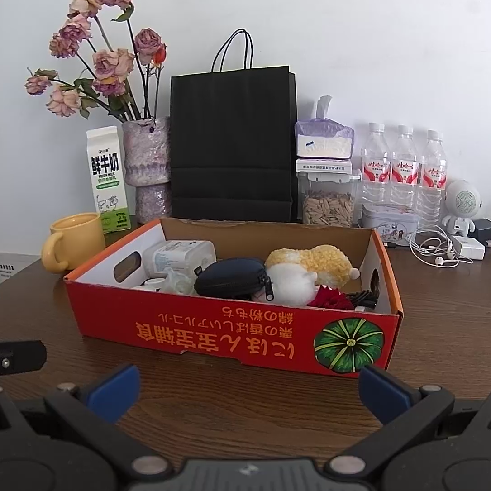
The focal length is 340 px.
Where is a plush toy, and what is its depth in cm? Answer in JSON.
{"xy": [328, 261], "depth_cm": 36.9}
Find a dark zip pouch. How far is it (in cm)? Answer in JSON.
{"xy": [230, 277], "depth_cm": 31.6}
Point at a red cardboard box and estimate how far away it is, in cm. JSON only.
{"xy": [263, 335], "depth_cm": 28.1}
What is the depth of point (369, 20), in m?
0.504
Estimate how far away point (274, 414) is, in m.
0.253
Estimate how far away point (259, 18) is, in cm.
55.6
